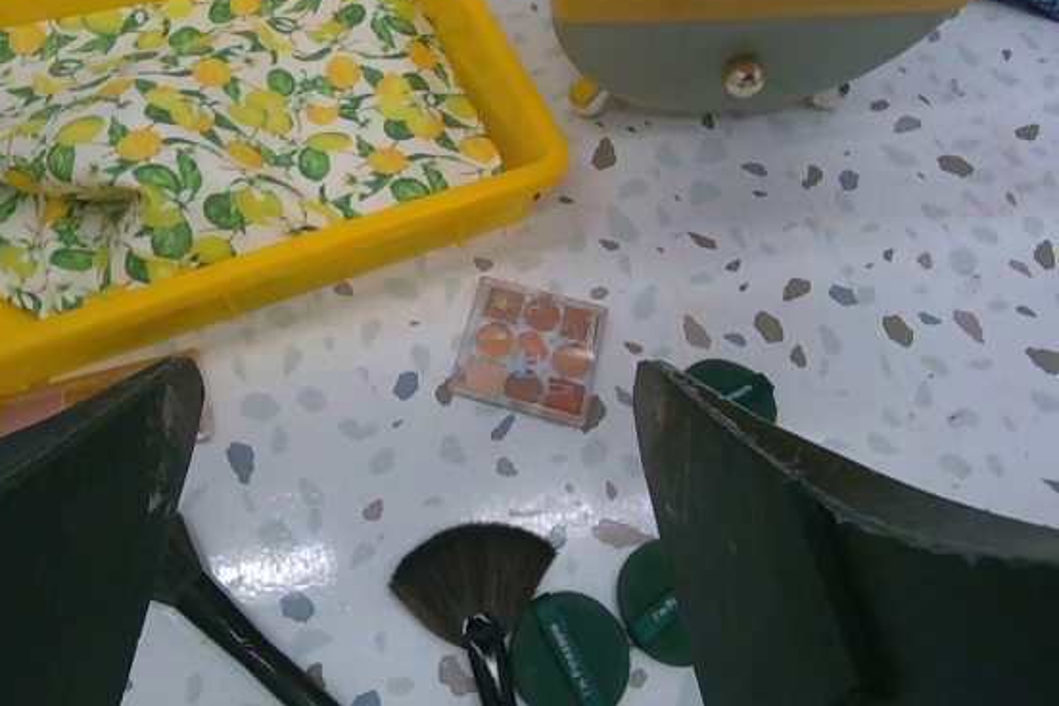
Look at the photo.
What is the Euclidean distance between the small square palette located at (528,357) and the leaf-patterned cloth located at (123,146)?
~22.9cm
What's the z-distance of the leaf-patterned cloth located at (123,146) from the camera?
~37.0cm
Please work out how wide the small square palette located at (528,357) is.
~6.8cm
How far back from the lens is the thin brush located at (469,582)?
~33.0cm
